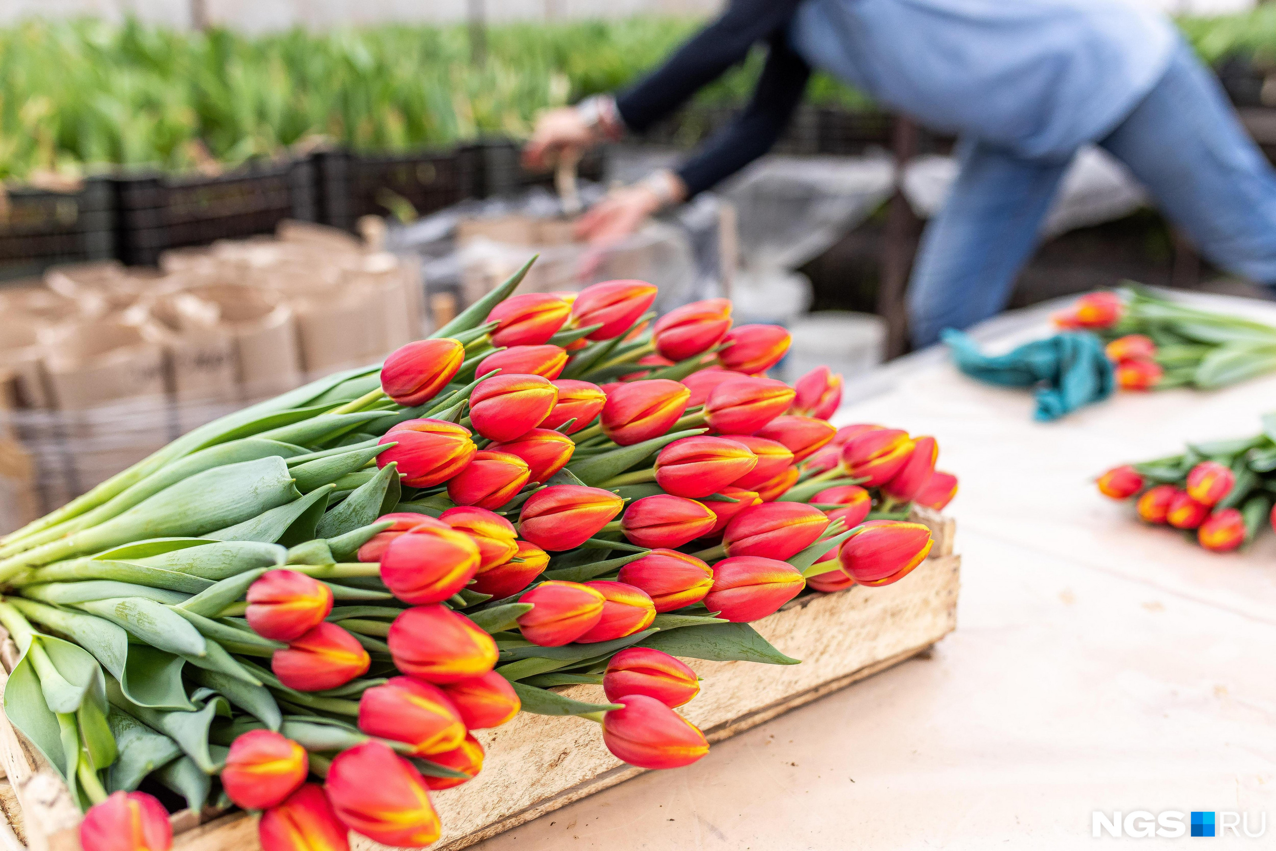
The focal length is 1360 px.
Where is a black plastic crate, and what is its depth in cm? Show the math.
Location: (209, 207)
Endpoints: (118, 225), (314, 187)
Size in the image = sqrt((314 - 118)^2 + (225 - 187)^2) = 200 px
True size: about 38.8 cm
Depth = focal length * true size / size in the image = 1360 * 38.8 / 200 = 263.8 cm
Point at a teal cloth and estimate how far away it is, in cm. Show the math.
Location: (1043, 369)
Endpoints: (953, 355), (1114, 382)
Size in the image = sqrt((1114 - 953)^2 + (382 - 355)^2) = 163 px
True size: about 24.5 cm
Depth = focal length * true size / size in the image = 1360 * 24.5 / 163 = 204.4 cm
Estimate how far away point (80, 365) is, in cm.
190.1
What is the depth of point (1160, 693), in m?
1.426
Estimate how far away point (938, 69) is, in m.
2.728
